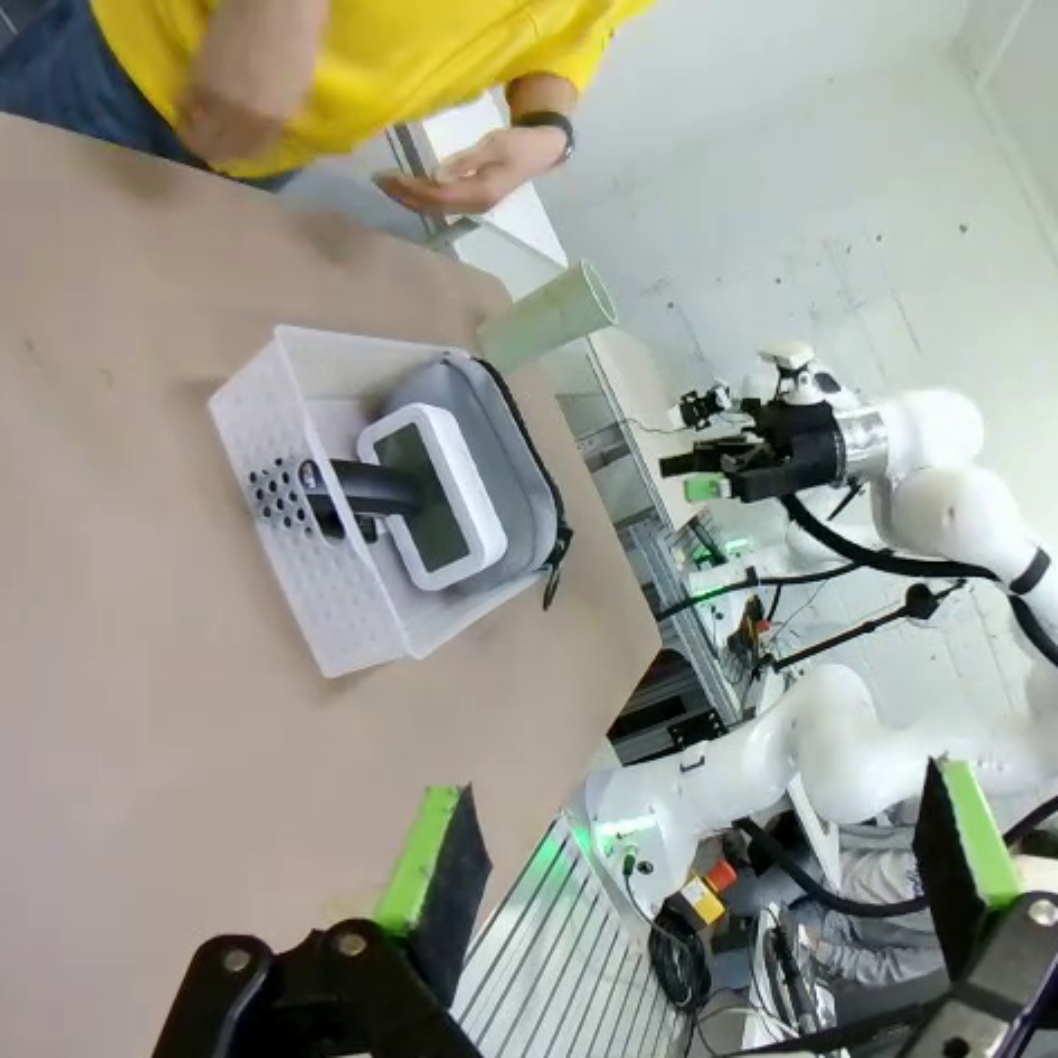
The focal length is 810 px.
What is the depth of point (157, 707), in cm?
34.5
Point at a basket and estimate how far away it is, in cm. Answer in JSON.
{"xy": [338, 591], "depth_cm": 46.0}
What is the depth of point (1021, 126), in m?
2.778
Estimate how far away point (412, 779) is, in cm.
51.5
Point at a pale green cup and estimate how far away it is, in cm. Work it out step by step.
Location: (549, 316)
Edges: (529, 294), (554, 349)
Span in the image = √((554 - 529)² + (349 - 294)²) = 60 px
True span ≈ 7.4 cm
Depth = focal length · true span / span in the image = 810 · 7.4 / 60 = 99.9 cm
